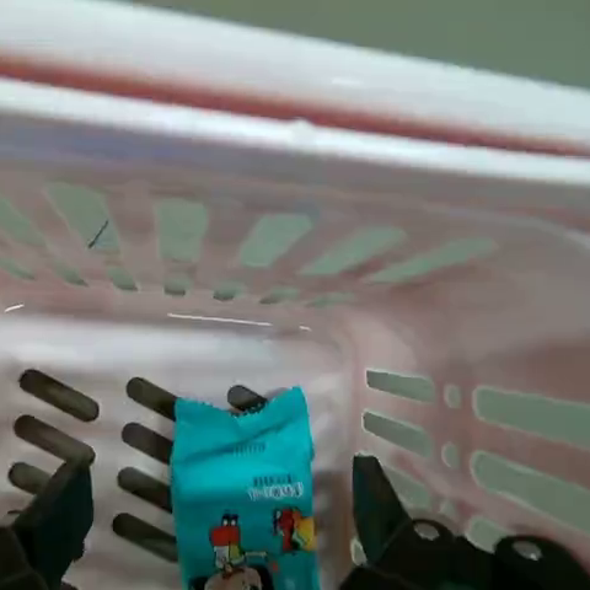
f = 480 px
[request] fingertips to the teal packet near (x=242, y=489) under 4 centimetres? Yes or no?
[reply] Yes.
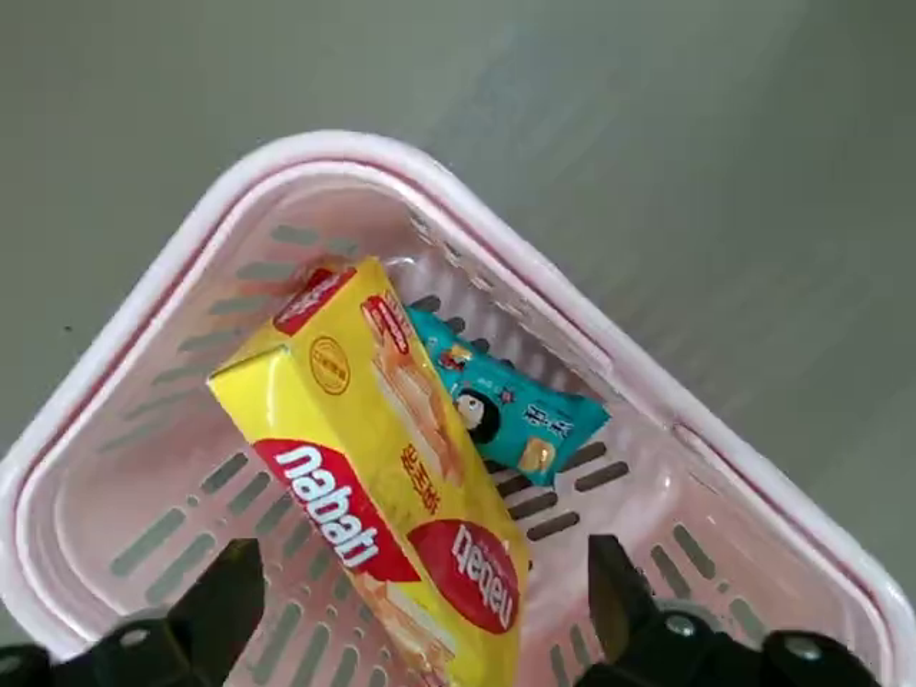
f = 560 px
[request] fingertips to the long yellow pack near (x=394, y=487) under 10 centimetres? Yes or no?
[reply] Yes.
